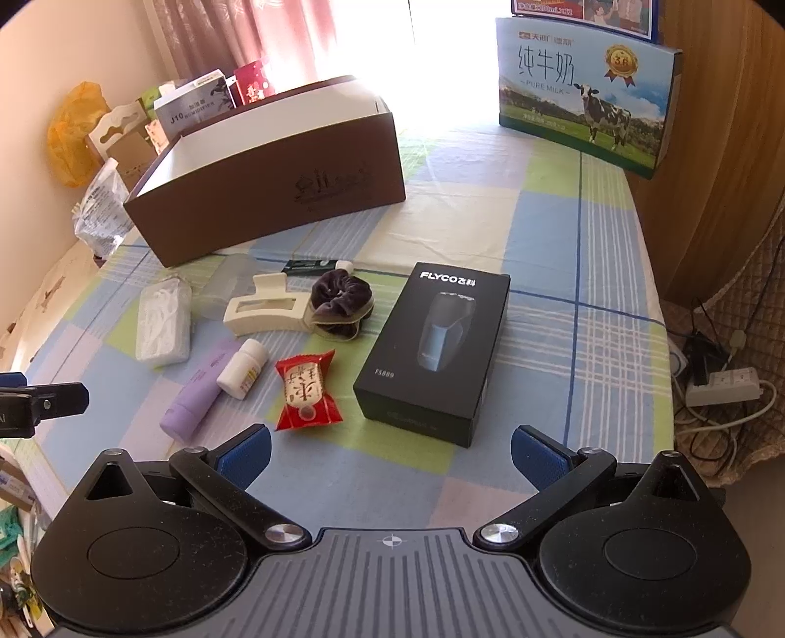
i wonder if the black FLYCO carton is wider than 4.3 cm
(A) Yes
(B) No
A

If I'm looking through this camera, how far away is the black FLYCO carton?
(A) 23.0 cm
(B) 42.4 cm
A

